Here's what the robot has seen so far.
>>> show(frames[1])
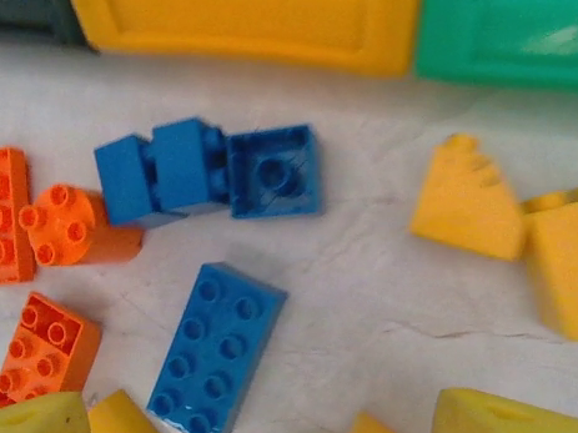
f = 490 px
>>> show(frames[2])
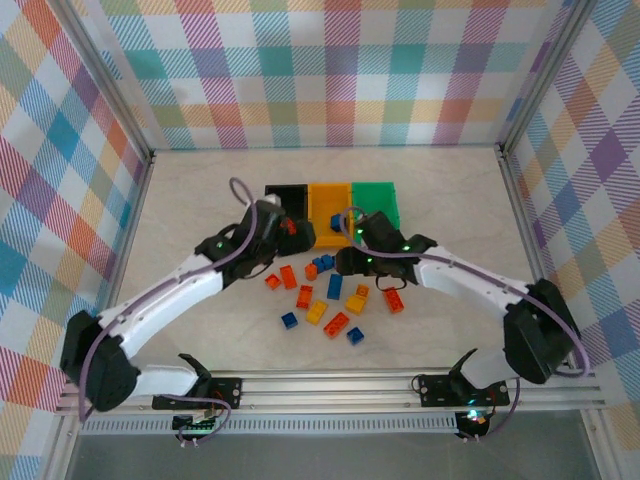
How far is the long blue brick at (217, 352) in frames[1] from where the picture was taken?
That's 0.178 m.
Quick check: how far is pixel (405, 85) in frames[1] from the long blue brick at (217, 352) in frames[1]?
Best guess: 0.122 m.
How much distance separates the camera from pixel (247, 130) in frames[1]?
Roughly 0.205 m from the viewpoint.
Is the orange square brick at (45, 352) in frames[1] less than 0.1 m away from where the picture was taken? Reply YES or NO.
NO
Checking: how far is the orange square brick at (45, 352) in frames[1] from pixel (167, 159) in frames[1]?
It comes to 0.103 m.
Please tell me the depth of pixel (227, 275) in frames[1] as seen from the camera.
Close to 0.183 m.
